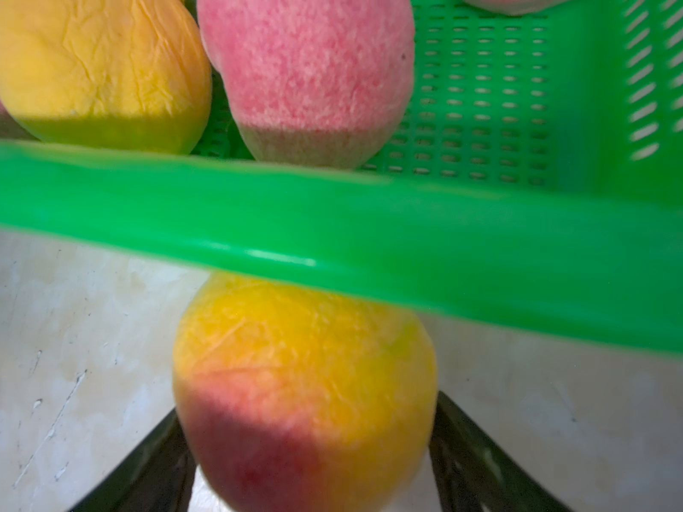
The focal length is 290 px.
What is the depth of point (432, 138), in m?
0.136
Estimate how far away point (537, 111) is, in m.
0.130
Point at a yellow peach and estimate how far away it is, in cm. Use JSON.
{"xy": [301, 377], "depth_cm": 6.3}
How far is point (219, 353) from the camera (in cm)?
6.5
